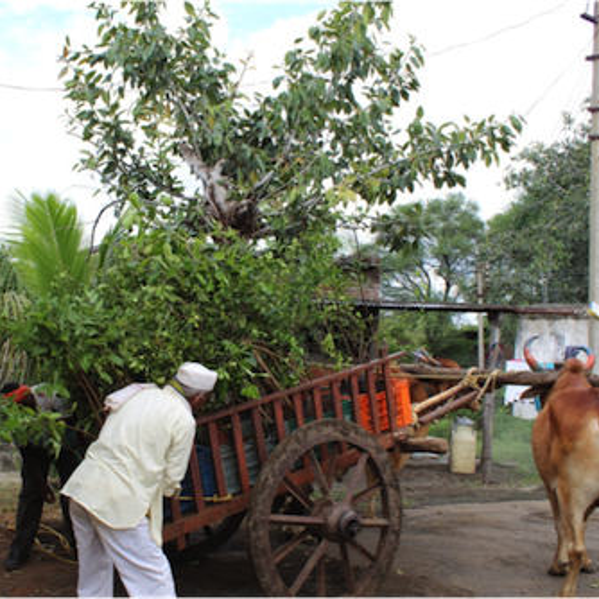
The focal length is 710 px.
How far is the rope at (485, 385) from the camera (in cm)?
560.2
